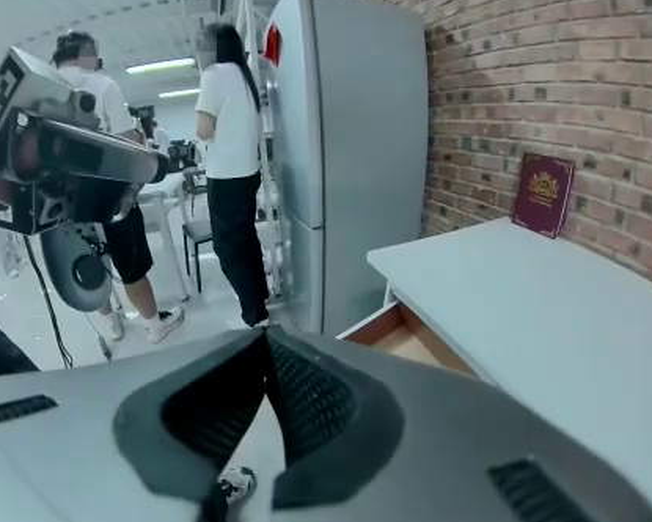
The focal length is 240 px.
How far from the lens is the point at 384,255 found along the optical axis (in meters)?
0.56

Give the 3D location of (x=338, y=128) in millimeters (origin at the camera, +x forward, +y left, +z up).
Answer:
(707, -56, 428)

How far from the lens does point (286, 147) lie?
87.3cm

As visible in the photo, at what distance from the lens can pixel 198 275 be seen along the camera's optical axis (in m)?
1.44

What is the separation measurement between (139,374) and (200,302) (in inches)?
61.76

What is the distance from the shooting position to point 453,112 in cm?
79.7

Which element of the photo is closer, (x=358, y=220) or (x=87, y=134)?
(x=87, y=134)

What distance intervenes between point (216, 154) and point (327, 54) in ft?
1.94

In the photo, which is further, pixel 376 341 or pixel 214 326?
pixel 214 326

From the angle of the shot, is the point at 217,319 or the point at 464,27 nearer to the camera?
the point at 464,27

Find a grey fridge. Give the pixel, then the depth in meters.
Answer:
(343, 148), 0.748 meters

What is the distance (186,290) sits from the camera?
140.5cm

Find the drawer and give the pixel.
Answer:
(409, 338)

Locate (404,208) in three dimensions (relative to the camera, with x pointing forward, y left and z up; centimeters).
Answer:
(98.9, -33.4, 21.0)

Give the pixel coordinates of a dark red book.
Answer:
[544, 192]

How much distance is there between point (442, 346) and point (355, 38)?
91.4 cm

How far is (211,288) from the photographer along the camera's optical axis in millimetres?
1542

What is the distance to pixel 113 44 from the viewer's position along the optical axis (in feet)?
5.01

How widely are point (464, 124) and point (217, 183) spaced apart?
40.72 inches

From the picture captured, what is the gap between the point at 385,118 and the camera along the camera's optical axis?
76.3 centimetres
